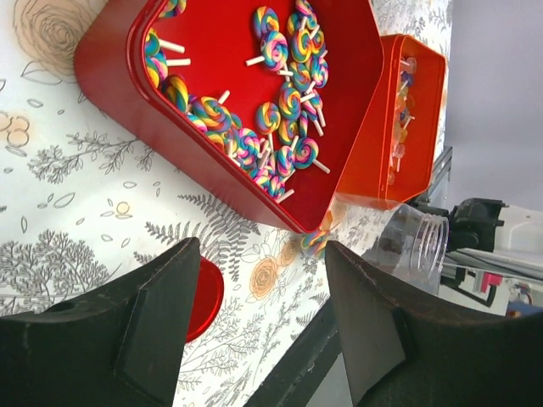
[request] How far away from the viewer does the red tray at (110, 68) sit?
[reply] 0.139 metres.
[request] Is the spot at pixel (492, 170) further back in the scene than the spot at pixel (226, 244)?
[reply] Yes.
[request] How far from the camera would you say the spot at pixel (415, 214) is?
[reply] 0.289 metres.
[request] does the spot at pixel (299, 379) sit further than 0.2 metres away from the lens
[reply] Yes.
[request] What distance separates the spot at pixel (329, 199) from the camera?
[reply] 0.265 metres.
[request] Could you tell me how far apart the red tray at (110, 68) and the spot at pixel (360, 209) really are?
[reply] 0.246 metres.
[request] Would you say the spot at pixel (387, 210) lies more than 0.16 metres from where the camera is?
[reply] Yes.
